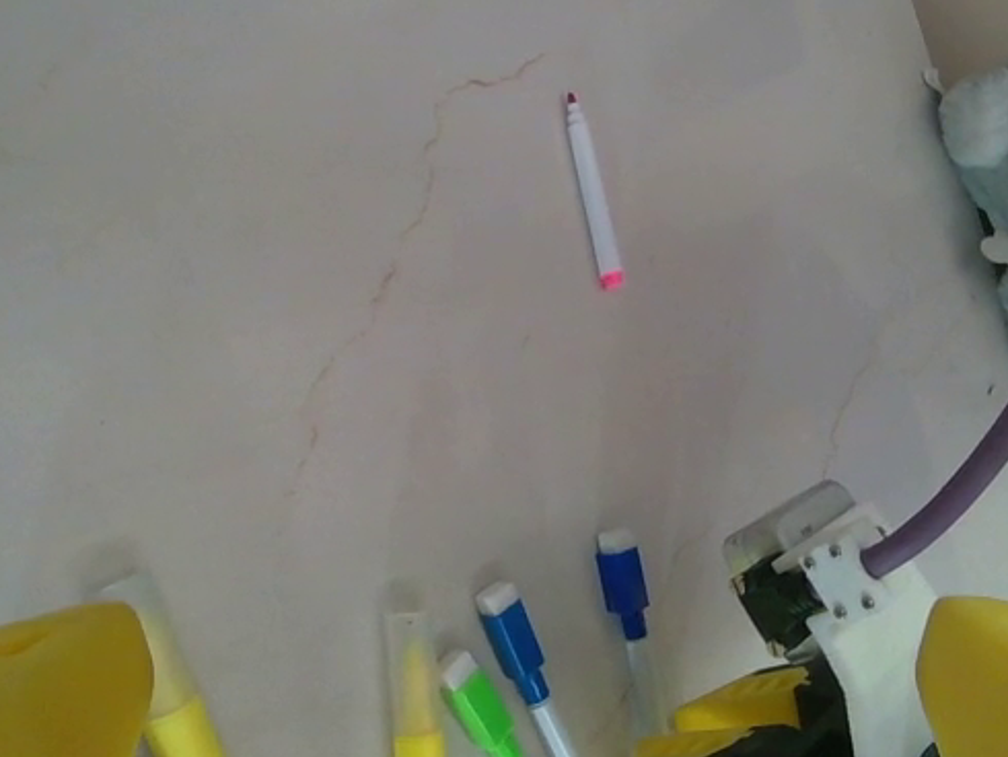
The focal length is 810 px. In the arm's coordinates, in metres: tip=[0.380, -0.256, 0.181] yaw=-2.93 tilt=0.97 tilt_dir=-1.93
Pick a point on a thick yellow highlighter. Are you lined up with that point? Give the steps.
Thick yellow highlighter: at (410, 651)
Going straight down, the gripper lands at: (161, 627)
Gap right in the image ≈ 0.071 m
Gap up in the image ≈ -0.008 m
Image right, in the arm's axes = (cos(yaw), sin(yaw)) = (cos(-2.93), sin(-2.93)) = (-0.978, -0.210)
Image up, in the arm's axes = (-sin(yaw), cos(yaw)) = (0.210, -0.978)
Move = gap right × image right + gap up × image up = 0.071 × (-0.978, -0.210) + (-0.008) × (0.210, -0.978) = (-0.071, -0.007) m
Goal = tip + move = (0.380, -0.256) + (-0.071, -0.007) = (0.309, -0.263) m
Distance to move = √((-0.071)² + (-0.007)²) = 0.071 m
Lined up (within 0.02 m)? 0.071 ≥ 0.02, so no
